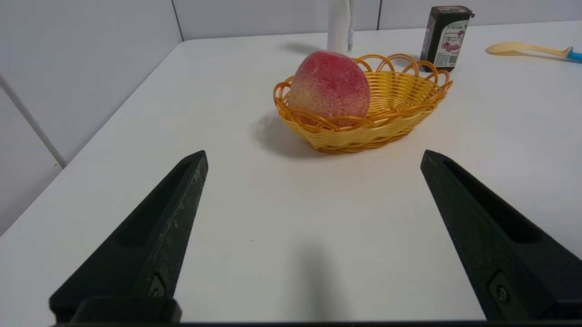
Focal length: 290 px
The distance separating the surface at (89, 86) and the peach @ (329, 88) is roughly 30cm.
The distance from the camera to the surface at (327, 206) is 24cm.
Out of the peach @ (329, 88) and the surface at (89, 86), closest to the camera is the peach @ (329, 88).
The surface at (432, 58) sits 41cm from the camera.
